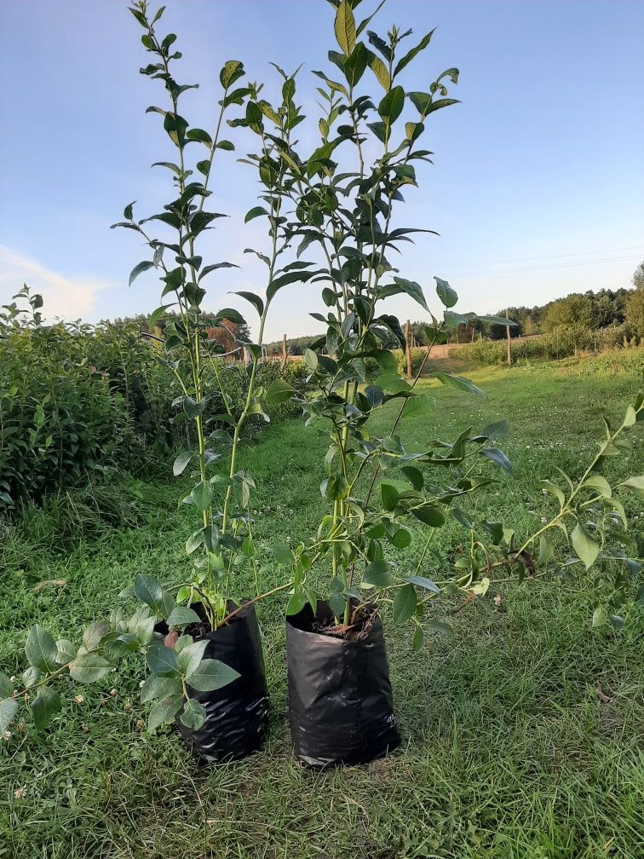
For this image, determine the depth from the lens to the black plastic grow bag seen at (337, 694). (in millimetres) About 1108 mm
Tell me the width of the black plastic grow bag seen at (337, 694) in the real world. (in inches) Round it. About 7 in
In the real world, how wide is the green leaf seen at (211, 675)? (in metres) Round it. About 0.04 m
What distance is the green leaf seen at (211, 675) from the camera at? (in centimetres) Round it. About 84 cm
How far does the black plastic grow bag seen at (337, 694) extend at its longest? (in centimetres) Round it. About 27 cm
